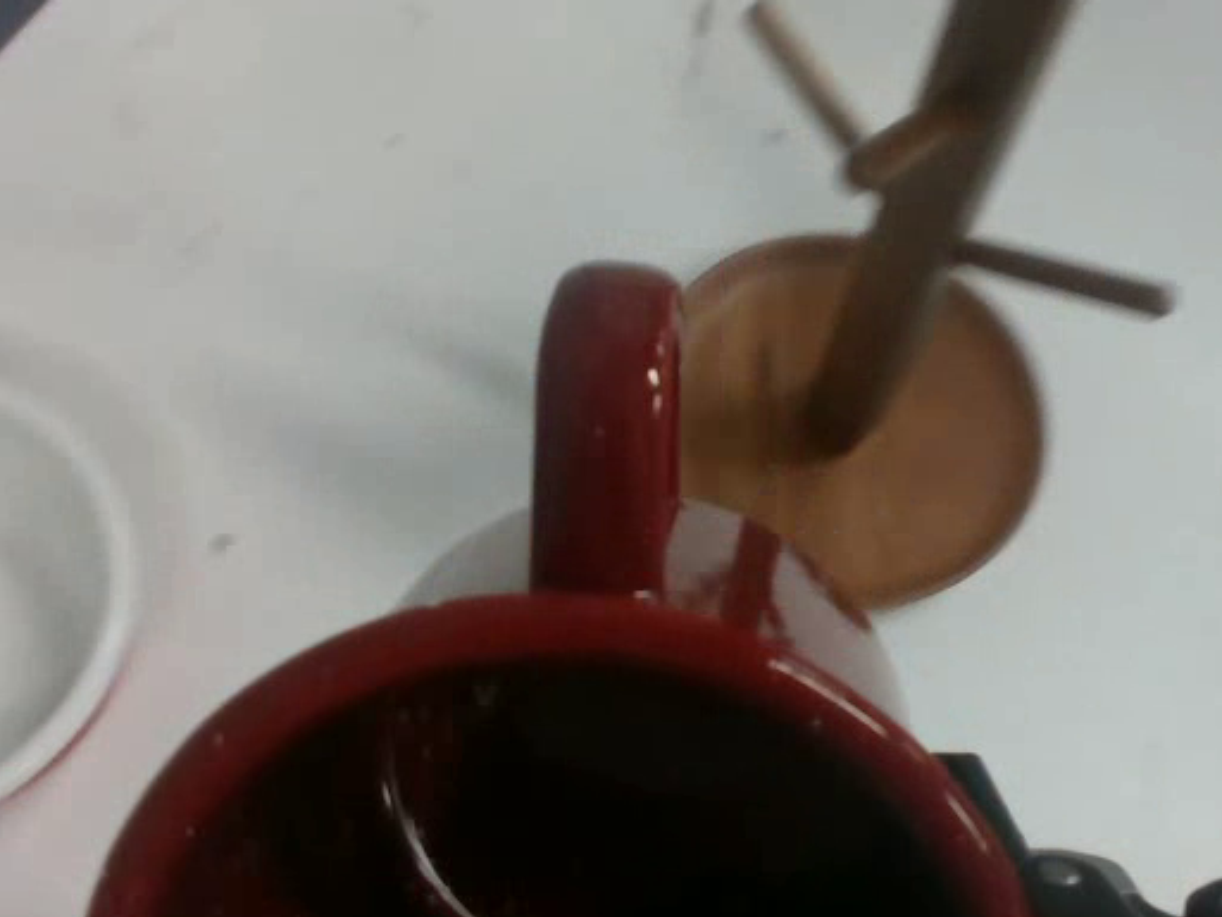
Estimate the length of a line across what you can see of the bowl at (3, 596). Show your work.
Real size ≈ 11.8 cm
Edge pixels: (29, 403), (29, 780)
Apparent size = 780 − 403 = 377 px
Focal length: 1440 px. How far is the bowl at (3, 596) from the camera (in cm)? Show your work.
Distance = focal length × real size ÷ apparent size = 1440 × 11.8 ÷ 377 = 45.1 cm
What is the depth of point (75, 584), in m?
0.46
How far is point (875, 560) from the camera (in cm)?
50.4
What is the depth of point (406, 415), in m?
0.51
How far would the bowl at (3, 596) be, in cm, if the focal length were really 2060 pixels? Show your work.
Distance = focal length × real size ÷ apparent size = 2060 × 11.8 ÷ 377 = 64.5 cm
